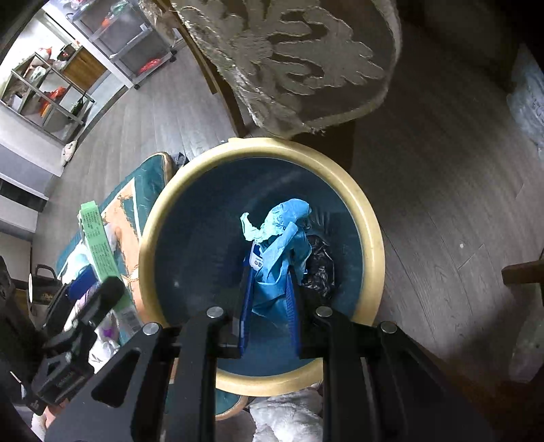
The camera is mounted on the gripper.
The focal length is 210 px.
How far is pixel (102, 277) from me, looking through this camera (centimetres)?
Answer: 11.2 cm
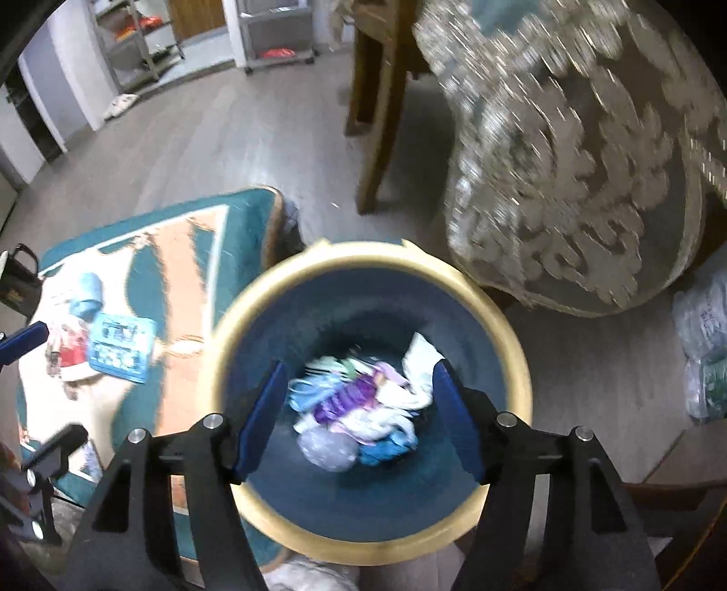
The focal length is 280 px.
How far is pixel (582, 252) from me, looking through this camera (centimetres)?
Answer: 11.2 cm
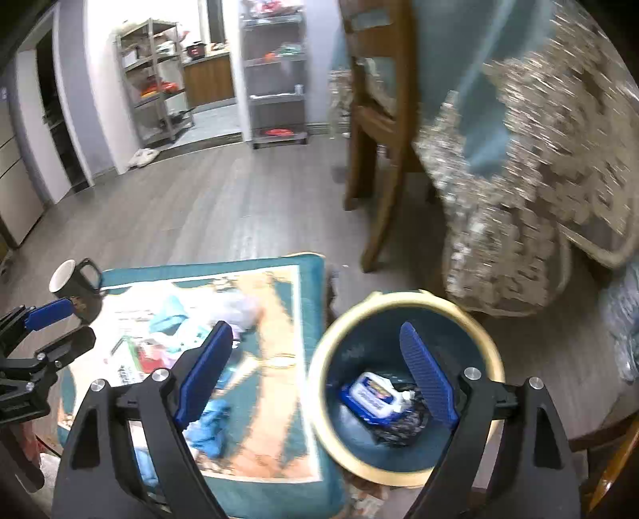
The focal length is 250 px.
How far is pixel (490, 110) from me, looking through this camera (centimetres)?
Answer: 17.4 cm
